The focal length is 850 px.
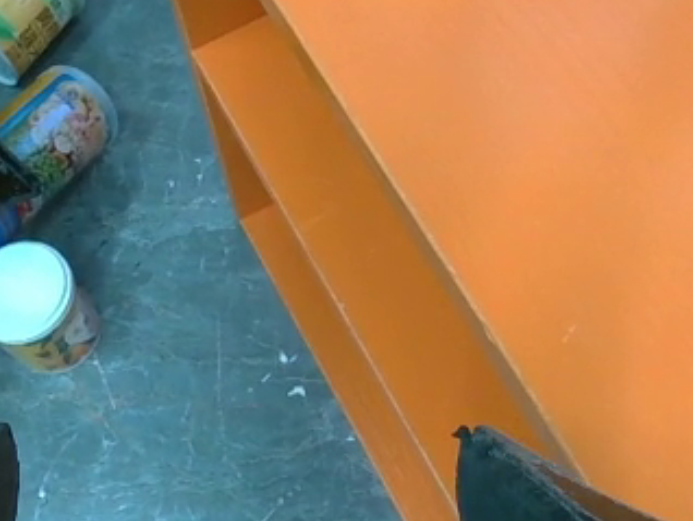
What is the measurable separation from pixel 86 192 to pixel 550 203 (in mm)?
473

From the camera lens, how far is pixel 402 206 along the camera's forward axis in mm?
212

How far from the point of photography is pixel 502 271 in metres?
0.202

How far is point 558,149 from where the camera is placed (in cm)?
21.5

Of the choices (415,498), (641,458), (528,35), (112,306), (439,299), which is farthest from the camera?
(112,306)

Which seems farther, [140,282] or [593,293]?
[140,282]

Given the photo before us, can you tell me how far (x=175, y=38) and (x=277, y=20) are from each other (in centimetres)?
45.7

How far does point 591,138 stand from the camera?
21.6cm

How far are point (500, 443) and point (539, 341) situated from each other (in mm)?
63

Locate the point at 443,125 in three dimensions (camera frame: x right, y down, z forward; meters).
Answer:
(0.023, -0.033, 0.220)

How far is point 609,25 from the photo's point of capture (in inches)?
9.08

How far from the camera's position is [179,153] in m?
0.629

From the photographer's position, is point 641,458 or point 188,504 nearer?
point 641,458

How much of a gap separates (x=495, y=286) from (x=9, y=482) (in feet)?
0.377

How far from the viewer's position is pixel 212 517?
51.2 cm

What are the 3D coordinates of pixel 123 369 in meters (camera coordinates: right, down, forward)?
(-0.150, 0.073, 0.556)

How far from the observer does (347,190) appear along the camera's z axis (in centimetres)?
39.2

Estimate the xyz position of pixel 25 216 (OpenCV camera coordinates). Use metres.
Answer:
(-0.218, -0.030, 0.562)

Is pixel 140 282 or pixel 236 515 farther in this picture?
pixel 140 282

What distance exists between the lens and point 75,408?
54.4 centimetres

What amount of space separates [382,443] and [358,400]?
0.032 metres

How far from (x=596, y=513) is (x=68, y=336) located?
46.9 centimetres

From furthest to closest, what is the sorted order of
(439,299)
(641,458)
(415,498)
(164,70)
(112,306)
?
(164,70) → (112,306) → (415,498) → (439,299) → (641,458)
